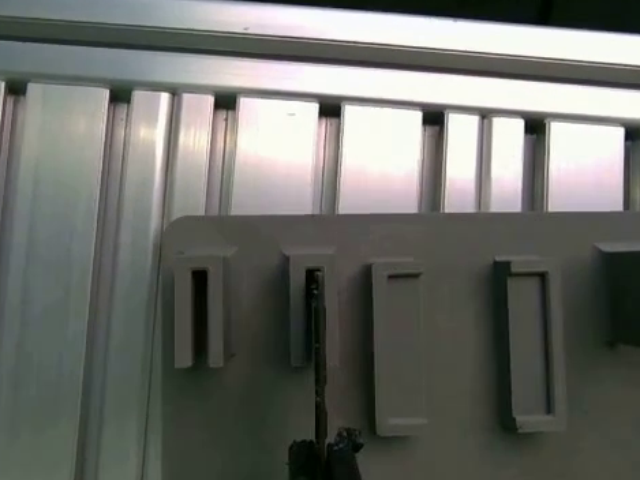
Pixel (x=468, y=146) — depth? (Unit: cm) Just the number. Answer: 20.9
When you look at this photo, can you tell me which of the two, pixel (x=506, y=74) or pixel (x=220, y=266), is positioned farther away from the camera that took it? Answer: pixel (x=506, y=74)
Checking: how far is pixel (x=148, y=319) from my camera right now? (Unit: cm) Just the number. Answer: 19.3
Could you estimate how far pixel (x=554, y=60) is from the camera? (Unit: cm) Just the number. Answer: 21.3
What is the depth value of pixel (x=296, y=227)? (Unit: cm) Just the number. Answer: 19.4
